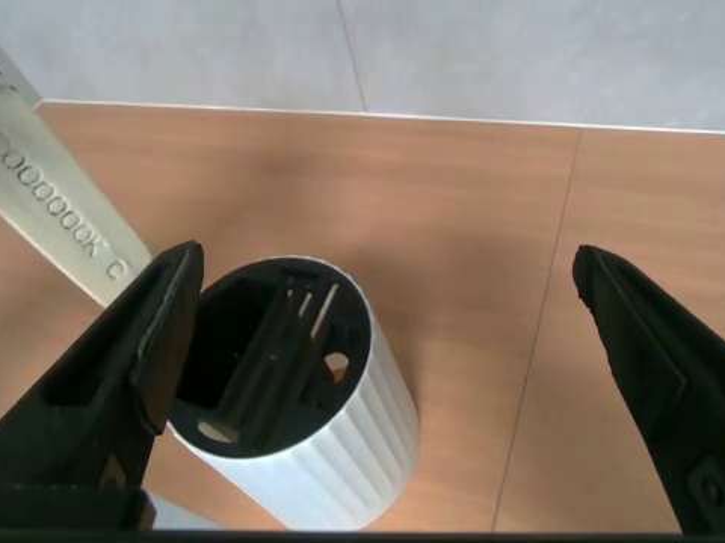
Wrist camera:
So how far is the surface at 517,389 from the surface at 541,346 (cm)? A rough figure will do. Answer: Around 5 centimeters.
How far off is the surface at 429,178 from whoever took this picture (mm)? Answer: Around 681 millimeters.
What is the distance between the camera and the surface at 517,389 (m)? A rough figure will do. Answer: Around 0.48 meters.
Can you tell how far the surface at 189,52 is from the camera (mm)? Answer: Around 820 millimeters.
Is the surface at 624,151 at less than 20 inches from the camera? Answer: No.
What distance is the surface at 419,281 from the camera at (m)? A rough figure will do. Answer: Around 0.58 meters.
